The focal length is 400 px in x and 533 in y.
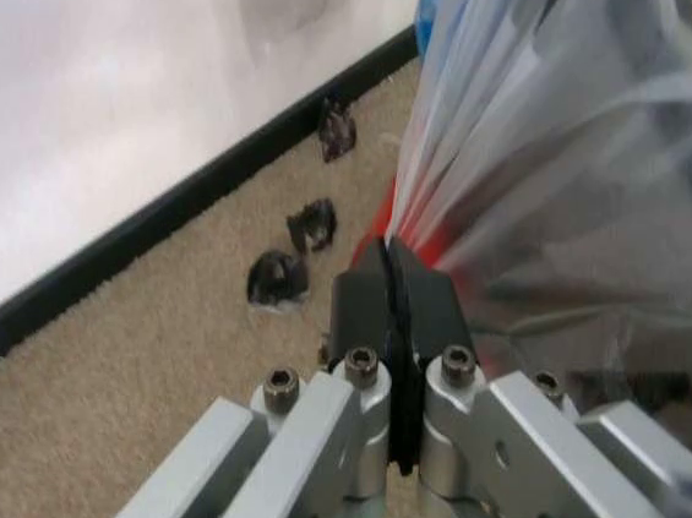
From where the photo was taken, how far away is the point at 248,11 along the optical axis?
12.16 inches

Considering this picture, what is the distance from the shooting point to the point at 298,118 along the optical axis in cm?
54.4

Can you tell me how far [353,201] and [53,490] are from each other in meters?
0.404

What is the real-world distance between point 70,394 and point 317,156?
0.365 m

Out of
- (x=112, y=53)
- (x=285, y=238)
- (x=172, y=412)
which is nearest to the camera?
(x=112, y=53)

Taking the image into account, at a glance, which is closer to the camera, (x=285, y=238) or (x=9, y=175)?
(x=9, y=175)

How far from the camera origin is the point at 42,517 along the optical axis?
37.6 centimetres

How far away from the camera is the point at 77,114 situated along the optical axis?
1.161 ft

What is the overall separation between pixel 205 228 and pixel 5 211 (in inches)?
7.76

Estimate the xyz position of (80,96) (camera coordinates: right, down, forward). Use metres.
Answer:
(-0.232, -0.107, 0.347)

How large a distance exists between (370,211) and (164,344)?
281 millimetres

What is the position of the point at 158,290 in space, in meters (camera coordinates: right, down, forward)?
(-0.222, 0.028, 0.473)

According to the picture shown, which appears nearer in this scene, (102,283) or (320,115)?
(102,283)

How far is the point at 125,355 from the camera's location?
44.0 cm

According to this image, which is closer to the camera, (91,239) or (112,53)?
(112,53)

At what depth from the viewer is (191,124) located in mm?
442

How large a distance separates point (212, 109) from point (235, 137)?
0.051 meters

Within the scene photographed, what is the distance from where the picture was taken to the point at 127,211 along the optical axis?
451mm

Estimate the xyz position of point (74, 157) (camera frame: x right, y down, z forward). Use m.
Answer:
(-0.256, -0.072, 0.374)

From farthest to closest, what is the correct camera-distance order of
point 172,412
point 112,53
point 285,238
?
point 285,238 > point 172,412 > point 112,53

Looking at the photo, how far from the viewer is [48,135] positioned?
0.347 m

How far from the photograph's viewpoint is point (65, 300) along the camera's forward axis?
17.74 inches

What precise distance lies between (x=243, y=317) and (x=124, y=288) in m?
0.145
